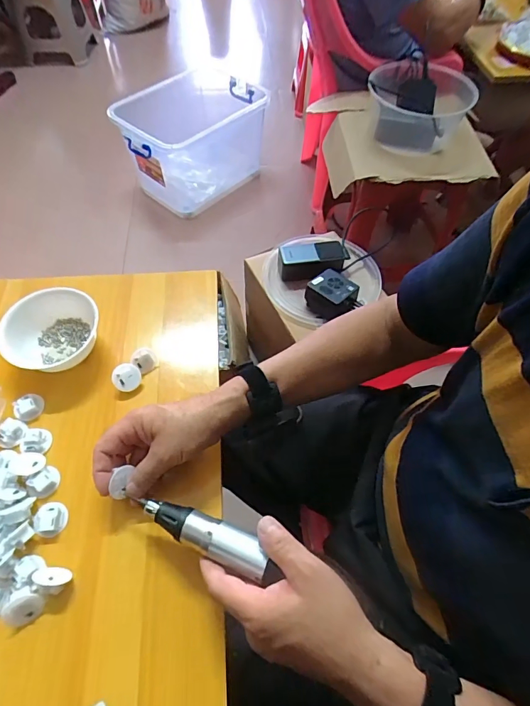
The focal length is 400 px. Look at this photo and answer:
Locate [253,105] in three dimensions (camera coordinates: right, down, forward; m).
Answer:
(-0.036, -0.750, 1.222)

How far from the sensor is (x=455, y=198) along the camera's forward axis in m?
1.122

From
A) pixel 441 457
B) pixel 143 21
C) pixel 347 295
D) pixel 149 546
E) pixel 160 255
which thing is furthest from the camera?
pixel 143 21

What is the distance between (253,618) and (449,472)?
194 mm

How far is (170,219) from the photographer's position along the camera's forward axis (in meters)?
1.293

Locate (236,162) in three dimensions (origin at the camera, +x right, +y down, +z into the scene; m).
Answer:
(-0.111, -0.736, 1.556)

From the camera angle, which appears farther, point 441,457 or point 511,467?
point 441,457

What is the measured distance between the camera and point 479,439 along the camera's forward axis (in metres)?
0.301

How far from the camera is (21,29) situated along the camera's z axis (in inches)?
62.80

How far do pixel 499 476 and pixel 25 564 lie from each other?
0.420 metres

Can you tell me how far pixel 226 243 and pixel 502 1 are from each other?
910mm

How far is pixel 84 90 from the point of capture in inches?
63.95

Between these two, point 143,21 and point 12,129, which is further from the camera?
point 143,21

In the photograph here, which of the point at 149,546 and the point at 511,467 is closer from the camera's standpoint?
the point at 511,467

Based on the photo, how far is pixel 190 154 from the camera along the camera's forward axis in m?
1.347

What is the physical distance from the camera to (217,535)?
358 millimetres

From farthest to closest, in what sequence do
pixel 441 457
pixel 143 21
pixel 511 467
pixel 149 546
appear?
pixel 143 21, pixel 149 546, pixel 441 457, pixel 511 467

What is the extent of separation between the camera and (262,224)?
138.8cm

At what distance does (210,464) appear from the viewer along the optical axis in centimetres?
44.5

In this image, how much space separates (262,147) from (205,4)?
961 millimetres

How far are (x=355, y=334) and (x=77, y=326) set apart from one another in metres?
0.356

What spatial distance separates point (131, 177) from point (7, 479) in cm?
145.1

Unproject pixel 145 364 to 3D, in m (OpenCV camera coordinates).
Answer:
(-0.149, 0.014, 0.503)
